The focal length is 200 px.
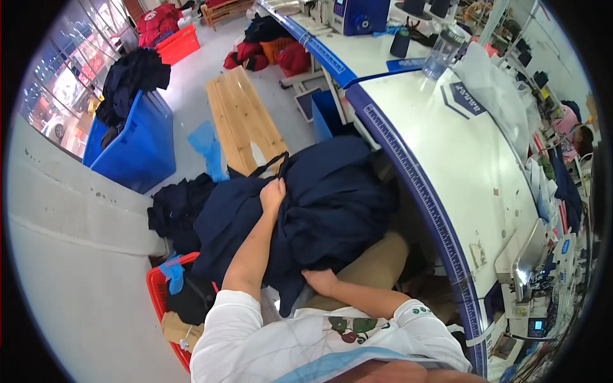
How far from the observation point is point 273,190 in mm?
507

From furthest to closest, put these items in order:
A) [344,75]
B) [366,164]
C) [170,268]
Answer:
1. [170,268]
2. [344,75]
3. [366,164]

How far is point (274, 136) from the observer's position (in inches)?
29.32

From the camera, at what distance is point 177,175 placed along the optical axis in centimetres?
121.7

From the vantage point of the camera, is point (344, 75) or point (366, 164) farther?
point (344, 75)

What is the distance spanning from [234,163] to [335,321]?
635mm

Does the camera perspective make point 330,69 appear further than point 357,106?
Yes

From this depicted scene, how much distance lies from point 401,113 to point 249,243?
1.669 feet

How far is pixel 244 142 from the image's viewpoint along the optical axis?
2.438 ft

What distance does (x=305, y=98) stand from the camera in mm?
1329

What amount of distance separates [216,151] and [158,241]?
0.74 metres

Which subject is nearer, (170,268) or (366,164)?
(366,164)

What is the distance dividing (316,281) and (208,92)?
104.1cm

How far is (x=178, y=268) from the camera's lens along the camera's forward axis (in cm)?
73.0

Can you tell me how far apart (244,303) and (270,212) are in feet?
0.82

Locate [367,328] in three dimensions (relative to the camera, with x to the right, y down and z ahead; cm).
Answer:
(9.8, 22.6, 25.1)

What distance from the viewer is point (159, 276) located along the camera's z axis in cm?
79.4

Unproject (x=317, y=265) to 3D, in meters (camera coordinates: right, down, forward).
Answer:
(0.025, 0.191, 0.475)

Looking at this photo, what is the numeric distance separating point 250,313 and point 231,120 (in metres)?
0.78

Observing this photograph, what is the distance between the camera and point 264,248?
1.382 feet

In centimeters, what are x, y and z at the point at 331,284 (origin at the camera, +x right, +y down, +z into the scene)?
(6.0, 23.7, 44.9)

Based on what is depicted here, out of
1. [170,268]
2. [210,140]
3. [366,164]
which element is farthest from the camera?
[210,140]

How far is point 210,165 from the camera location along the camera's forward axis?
1.25m
